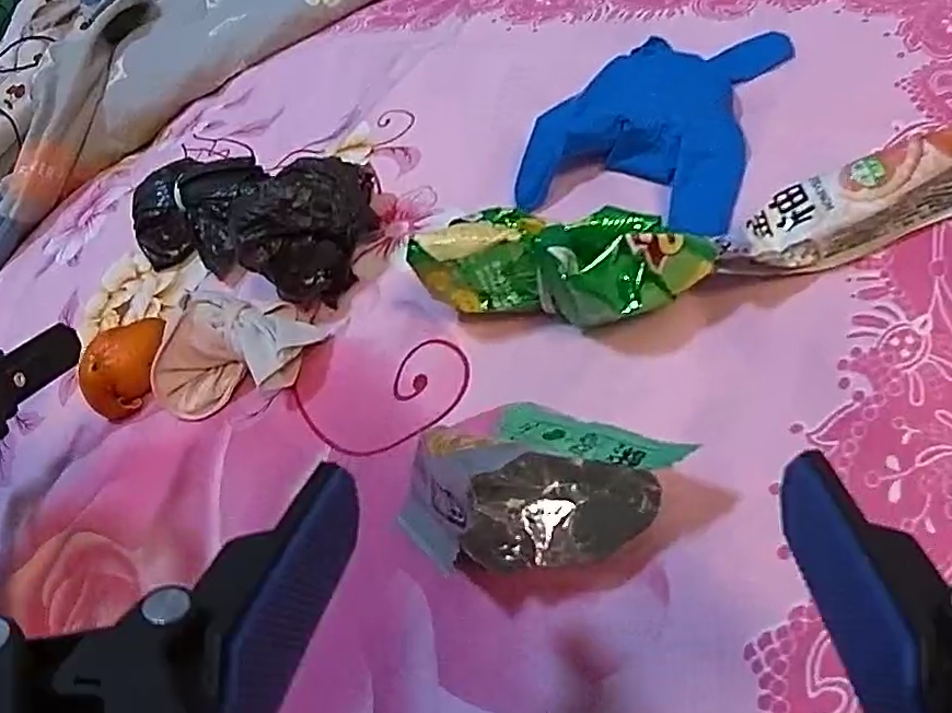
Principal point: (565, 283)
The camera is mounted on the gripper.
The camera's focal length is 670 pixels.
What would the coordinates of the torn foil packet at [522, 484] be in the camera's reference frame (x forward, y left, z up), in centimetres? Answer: (16.8, 1.2, -4.9)
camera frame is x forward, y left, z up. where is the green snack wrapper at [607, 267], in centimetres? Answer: (21.7, -1.3, 0.9)
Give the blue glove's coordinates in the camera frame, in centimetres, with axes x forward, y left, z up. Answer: (28.6, -3.9, 7.9)
